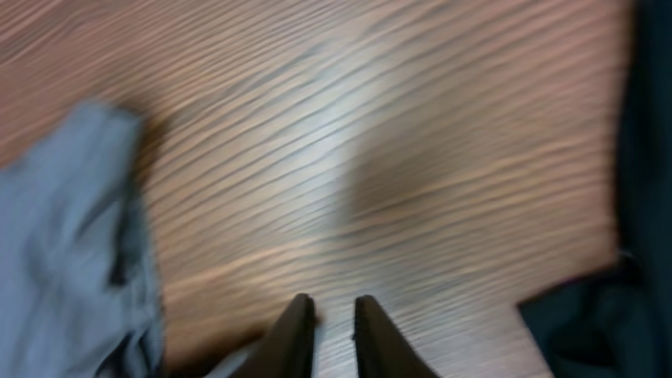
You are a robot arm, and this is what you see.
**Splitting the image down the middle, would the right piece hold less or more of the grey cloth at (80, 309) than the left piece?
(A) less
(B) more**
A

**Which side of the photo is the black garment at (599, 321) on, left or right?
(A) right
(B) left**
A

